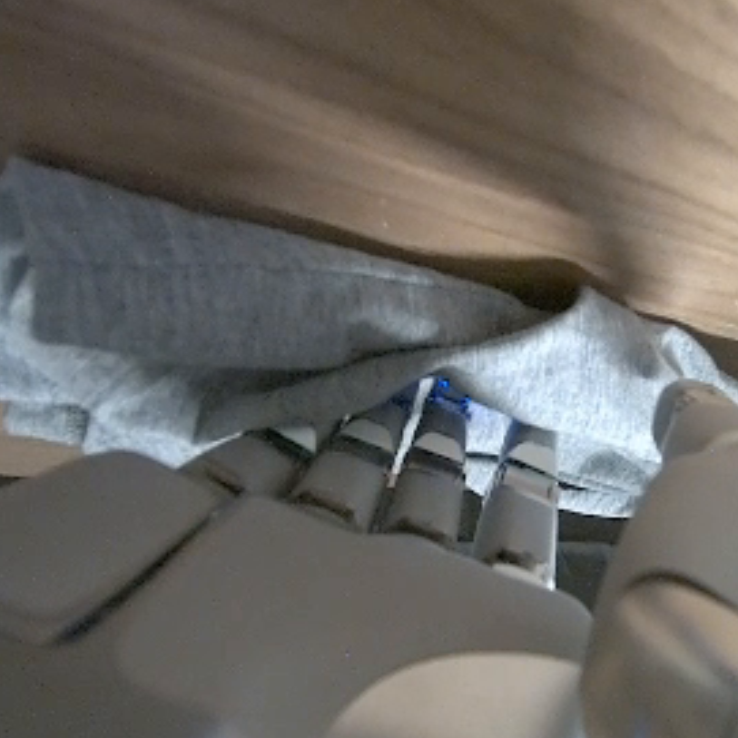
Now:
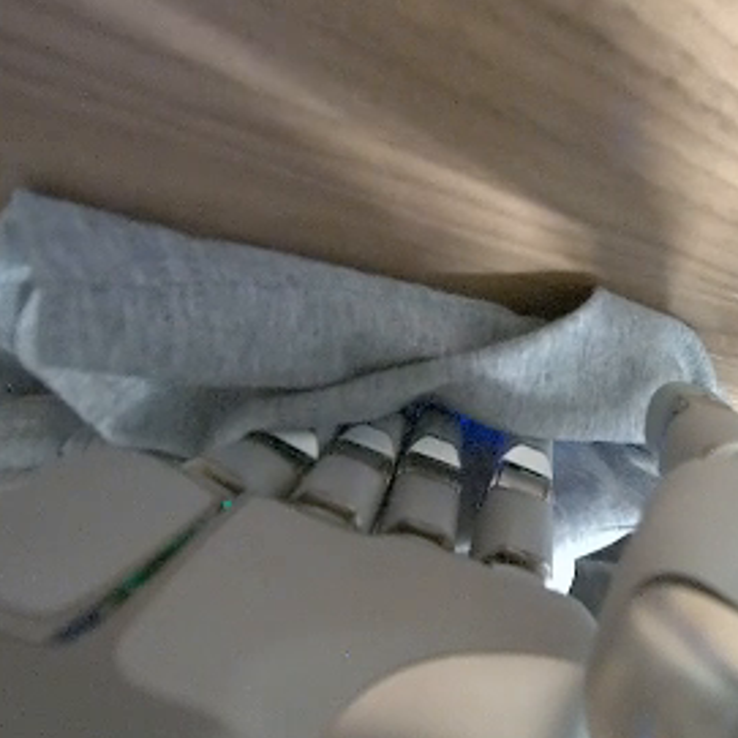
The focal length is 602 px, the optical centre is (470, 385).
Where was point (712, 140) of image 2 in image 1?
[709, 36]
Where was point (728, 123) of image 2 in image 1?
[729, 11]
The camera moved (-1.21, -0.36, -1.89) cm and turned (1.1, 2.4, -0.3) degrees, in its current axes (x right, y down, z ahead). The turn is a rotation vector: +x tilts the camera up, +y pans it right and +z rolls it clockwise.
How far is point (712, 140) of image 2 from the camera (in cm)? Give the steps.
Same point in image 1: (709, 36)
Lens distortion: small, but non-square pixels can throw off triangulation
Depth by eye ~ 10.5 cm
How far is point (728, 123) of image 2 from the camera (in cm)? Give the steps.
Same point in image 1: (729, 11)
Lens distortion: small, but non-square pixels can throw off triangulation
Depth by eye ~ 10.1 cm
